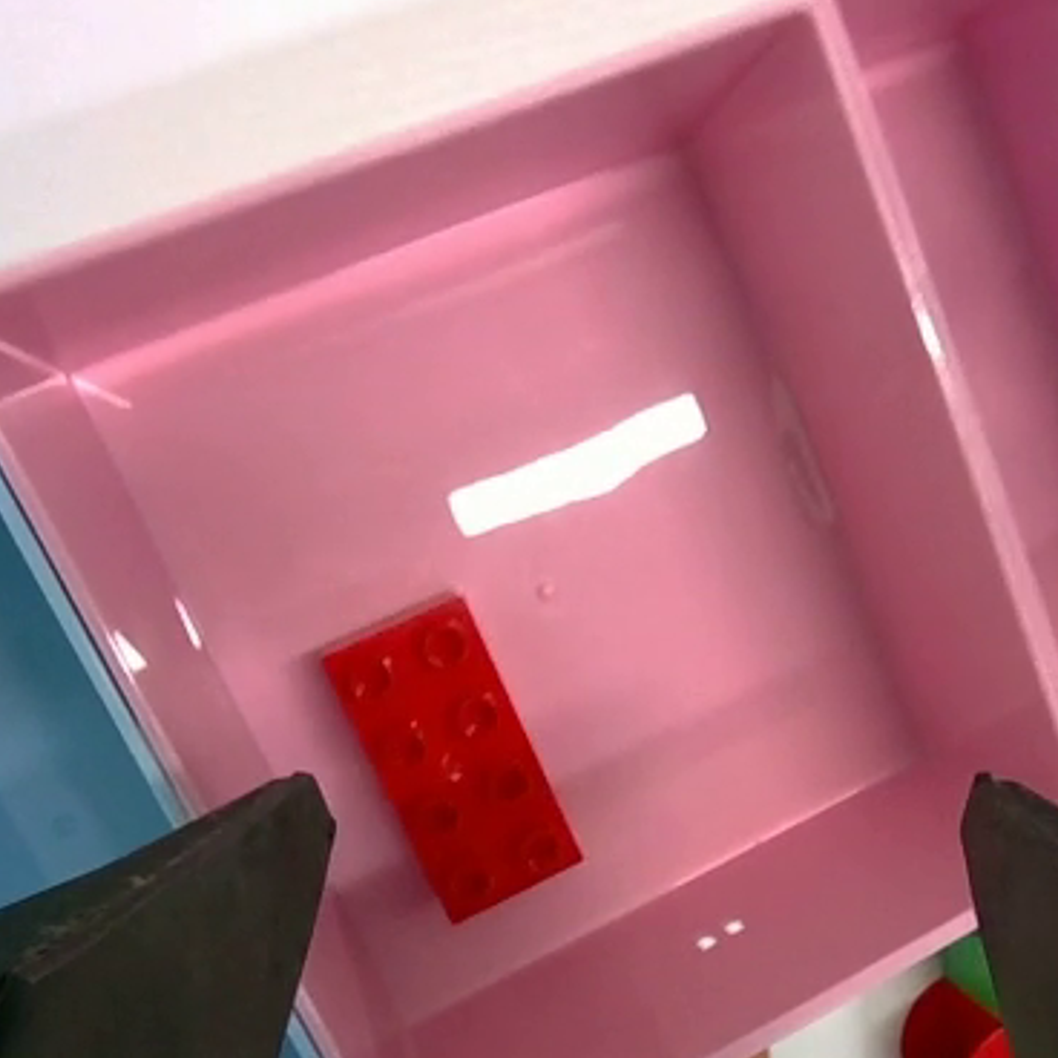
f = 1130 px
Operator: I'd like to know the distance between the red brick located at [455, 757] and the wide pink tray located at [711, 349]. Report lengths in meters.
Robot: My estimate is 0.109 meters.
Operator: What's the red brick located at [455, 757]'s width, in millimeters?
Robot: Just about 31 millimeters.
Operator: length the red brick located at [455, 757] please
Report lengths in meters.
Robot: Around 0.064 meters long.
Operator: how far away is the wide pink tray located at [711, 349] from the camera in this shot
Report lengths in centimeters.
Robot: 25.9 centimeters, roughly.
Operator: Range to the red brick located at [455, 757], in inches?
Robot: The camera is 9.3 inches from the red brick located at [455, 757].
